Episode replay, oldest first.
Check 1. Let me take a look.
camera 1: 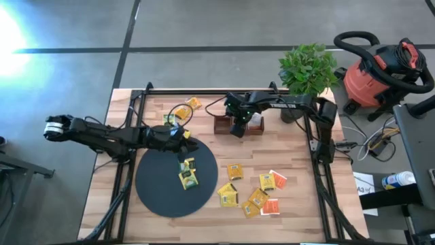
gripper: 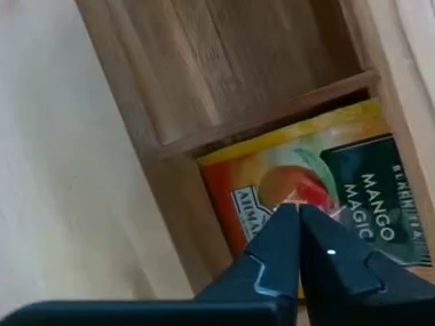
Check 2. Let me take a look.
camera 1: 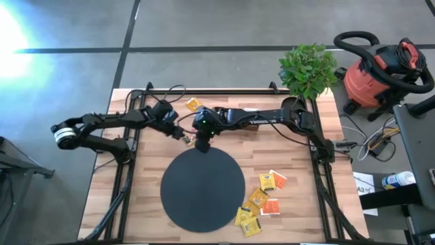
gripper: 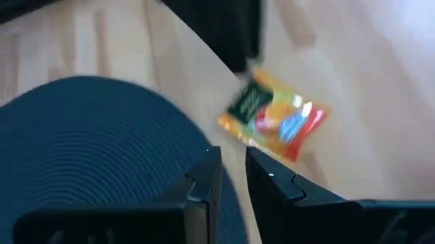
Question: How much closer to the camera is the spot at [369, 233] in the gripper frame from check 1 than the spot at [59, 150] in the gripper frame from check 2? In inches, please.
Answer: 4.4 inches

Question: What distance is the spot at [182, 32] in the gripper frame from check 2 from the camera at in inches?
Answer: roughly 9.7 inches

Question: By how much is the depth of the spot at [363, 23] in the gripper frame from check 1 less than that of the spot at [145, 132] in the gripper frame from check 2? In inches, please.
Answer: 3.0 inches

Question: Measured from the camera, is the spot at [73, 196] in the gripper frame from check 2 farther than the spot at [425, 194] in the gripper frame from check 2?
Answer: yes

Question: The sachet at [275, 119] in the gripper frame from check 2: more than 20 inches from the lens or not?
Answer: no

